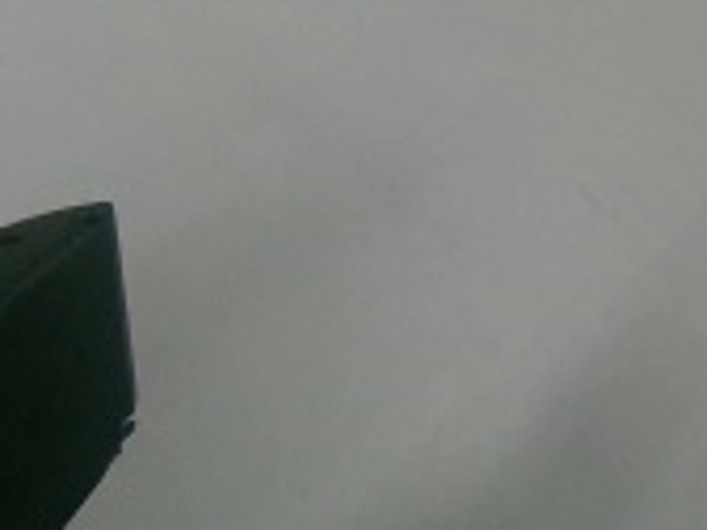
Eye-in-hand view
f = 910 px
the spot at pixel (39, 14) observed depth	19.6 cm
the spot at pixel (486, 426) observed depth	16.0 cm
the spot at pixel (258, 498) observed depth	14.9 cm
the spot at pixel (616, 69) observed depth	21.1 cm
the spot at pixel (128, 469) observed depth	14.9 cm
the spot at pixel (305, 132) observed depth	18.8 cm
